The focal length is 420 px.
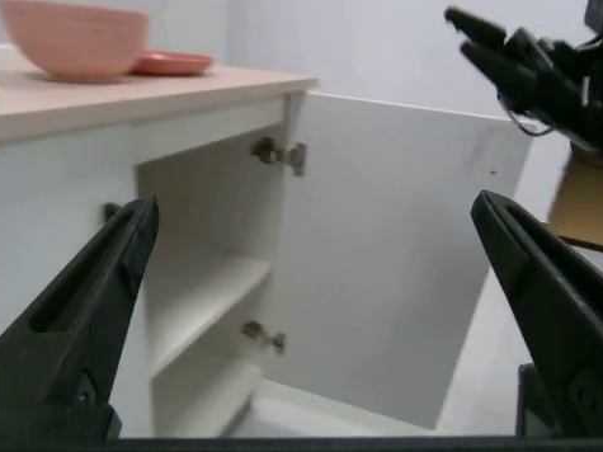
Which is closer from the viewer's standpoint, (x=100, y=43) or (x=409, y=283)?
(x=100, y=43)

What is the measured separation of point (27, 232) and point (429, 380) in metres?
0.784

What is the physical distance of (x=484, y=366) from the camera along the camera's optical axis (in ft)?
3.862

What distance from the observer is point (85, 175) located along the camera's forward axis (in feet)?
1.195

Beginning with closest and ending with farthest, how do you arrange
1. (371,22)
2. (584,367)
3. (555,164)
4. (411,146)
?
(584,367), (411,146), (371,22), (555,164)

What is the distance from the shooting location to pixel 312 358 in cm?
91.6

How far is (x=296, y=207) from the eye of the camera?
2.630 feet

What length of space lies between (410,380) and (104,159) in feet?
2.448

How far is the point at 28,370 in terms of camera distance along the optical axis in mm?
69

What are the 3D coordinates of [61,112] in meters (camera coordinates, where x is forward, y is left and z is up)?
(0.316, 0.186, 0.088)

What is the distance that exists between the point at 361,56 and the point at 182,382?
1.055m

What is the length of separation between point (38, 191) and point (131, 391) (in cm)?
28.1

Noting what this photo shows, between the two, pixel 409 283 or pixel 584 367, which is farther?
pixel 409 283

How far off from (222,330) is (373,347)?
0.347 meters

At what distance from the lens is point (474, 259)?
2.429 ft

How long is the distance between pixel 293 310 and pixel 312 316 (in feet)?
0.140

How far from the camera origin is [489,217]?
0.404 ft

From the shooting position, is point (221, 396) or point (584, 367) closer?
point (584, 367)

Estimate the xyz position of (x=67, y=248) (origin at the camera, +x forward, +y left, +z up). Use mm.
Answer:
(366, 210, -20)

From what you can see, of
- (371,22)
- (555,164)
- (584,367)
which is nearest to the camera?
(584,367)

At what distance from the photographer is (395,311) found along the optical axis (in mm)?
821

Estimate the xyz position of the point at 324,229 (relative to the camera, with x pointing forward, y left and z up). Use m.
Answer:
(0.801, -0.043, -0.007)

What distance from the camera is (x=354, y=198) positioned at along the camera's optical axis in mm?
764
